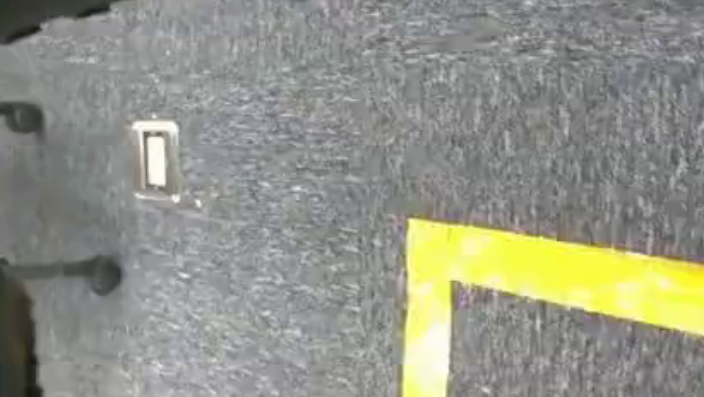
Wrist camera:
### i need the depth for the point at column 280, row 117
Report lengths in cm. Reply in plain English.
From the viewpoint of this photo, the point at column 280, row 117 is 91.4cm away.

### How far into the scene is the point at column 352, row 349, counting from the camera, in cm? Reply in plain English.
From the viewpoint of this photo, the point at column 352, row 349 is 86.9cm away.

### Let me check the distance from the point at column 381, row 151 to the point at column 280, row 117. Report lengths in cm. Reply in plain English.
The vector from the point at column 381, row 151 to the point at column 280, row 117 has a length of 17.0cm.

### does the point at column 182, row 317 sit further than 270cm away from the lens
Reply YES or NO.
NO.

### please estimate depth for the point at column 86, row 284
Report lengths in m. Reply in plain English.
Looking through the camera, the point at column 86, row 284 is about 1.223m away.

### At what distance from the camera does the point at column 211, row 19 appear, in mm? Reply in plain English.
In camera coordinates, the point at column 211, row 19 has a depth of 989mm.

